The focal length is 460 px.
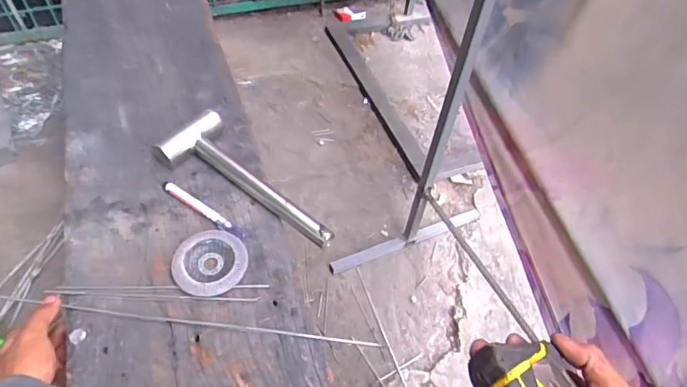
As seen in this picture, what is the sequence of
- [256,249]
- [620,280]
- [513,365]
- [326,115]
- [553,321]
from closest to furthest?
[513,365], [256,249], [620,280], [553,321], [326,115]

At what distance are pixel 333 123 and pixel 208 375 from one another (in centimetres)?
88.0

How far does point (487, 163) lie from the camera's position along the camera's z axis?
1013mm

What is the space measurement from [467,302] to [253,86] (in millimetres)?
818

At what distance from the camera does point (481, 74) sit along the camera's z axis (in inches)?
42.33

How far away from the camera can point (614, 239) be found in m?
0.75

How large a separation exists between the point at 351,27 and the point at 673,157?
3.477 ft

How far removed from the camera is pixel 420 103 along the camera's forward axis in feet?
4.33

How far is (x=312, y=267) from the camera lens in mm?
990

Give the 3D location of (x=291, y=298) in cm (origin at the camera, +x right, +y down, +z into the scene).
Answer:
(-5.9, 11.8, 52.3)

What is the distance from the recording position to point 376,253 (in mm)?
1019

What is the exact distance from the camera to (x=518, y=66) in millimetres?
994

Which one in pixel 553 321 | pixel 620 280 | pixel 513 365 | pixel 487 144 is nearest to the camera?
pixel 513 365

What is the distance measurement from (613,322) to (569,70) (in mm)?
463

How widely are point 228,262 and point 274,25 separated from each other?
1.15m

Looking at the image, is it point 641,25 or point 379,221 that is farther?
point 379,221

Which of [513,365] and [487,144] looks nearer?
[513,365]

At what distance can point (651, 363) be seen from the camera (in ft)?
2.08

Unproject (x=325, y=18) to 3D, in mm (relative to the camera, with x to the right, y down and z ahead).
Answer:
(-61, -582, 1540)

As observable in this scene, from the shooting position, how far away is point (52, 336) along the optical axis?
0.49 metres

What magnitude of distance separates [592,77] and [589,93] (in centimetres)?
2.9

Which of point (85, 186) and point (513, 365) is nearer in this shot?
point (513, 365)

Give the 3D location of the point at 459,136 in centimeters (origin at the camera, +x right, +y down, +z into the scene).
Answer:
(31.8, -15.6, 127.3)
